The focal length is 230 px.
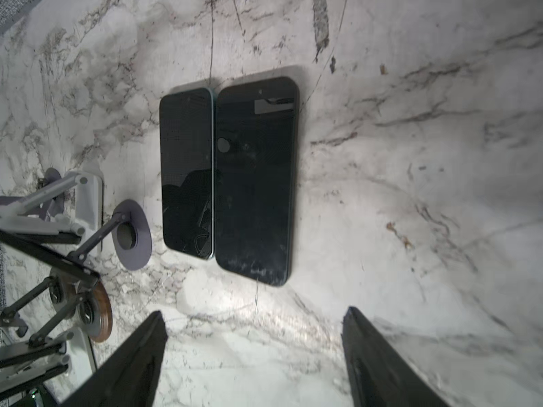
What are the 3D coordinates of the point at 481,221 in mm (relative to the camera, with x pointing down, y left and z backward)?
(9, -109, -133)

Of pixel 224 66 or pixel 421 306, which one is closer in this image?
pixel 421 306

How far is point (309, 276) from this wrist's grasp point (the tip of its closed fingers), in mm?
90

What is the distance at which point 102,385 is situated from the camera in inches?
2.27

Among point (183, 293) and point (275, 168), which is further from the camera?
point (183, 293)

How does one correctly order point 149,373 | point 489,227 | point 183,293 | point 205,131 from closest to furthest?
point 149,373 → point 489,227 → point 205,131 → point 183,293

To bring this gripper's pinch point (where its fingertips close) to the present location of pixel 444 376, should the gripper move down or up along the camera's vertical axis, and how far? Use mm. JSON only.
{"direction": "down", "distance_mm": 47}

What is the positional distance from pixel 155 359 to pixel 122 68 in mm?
296

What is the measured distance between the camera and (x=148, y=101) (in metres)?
0.235

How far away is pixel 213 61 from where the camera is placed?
194 millimetres

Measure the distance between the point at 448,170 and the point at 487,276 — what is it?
2.20 inches

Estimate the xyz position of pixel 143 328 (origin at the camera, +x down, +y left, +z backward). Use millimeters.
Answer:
(42, 47, -80)

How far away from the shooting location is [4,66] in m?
0.419

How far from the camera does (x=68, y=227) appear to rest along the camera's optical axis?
0.879 ft

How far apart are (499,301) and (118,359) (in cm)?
17.8

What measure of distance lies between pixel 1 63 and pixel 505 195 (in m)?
0.819

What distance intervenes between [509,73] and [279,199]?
0.434ft

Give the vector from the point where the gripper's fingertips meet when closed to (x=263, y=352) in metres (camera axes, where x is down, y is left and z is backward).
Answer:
(0.073, -0.003, -0.106)

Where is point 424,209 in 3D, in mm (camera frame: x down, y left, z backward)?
(3, -87, -143)

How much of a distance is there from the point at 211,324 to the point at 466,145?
0.234 m

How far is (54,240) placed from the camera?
0.249 metres

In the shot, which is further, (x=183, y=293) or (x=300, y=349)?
(x=183, y=293)

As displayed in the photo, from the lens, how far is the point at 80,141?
1.000 ft

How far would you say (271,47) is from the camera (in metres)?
0.170

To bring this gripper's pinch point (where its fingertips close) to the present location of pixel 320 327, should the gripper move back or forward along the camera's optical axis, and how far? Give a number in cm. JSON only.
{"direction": "forward", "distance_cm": 8.2}

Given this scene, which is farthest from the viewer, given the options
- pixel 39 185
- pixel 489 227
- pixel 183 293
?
pixel 39 185

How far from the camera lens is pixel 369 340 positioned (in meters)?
0.080
